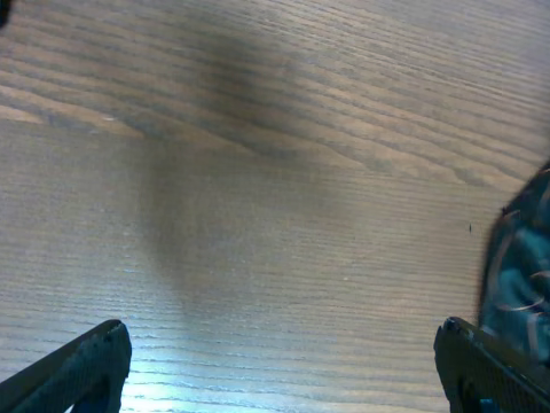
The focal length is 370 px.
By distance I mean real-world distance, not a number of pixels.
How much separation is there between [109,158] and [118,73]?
0.195ft

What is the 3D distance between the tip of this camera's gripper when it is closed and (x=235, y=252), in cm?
16.0

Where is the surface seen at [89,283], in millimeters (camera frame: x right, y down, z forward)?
(-114, 48, 230)

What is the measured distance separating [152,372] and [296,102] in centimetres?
20.8

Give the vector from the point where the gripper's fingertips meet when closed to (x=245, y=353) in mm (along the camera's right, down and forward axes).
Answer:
(-21, 63, 149)

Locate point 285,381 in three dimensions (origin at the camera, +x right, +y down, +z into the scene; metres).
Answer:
(0.007, 0.117, 0.247)

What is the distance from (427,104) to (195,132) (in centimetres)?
19.2

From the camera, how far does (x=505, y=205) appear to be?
0.31 metres

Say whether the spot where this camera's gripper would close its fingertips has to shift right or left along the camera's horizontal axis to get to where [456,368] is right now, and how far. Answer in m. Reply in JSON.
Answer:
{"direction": "right", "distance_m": 0.041}

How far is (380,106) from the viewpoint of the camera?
29.6 centimetres

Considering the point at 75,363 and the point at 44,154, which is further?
the point at 44,154

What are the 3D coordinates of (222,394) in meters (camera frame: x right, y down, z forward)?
(-0.033, 0.120, 0.238)

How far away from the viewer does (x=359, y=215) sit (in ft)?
0.91

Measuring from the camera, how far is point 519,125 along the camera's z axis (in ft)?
1.07

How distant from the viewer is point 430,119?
0.30 meters

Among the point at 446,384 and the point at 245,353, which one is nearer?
the point at 446,384

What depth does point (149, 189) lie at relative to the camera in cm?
24.7

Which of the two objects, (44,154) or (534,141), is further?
(534,141)

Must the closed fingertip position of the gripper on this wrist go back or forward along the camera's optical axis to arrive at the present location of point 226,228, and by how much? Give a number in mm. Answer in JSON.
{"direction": "forward", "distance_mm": 159}

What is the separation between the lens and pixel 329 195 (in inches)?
10.79

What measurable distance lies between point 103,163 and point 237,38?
132mm

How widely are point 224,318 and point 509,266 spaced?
0.743 feet

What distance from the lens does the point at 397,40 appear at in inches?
12.16

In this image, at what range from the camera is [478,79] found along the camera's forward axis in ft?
1.06

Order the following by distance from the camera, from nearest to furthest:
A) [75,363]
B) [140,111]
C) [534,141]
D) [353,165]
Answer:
[75,363] < [140,111] < [353,165] < [534,141]

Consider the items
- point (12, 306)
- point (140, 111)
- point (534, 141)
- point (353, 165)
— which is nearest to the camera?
point (12, 306)

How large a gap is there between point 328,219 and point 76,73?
0.646 ft
